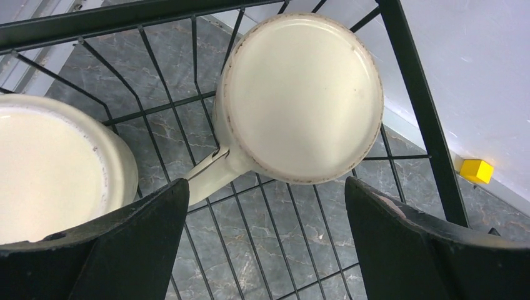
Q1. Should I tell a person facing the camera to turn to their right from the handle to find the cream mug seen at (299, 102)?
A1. no

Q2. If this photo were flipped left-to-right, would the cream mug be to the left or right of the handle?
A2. left

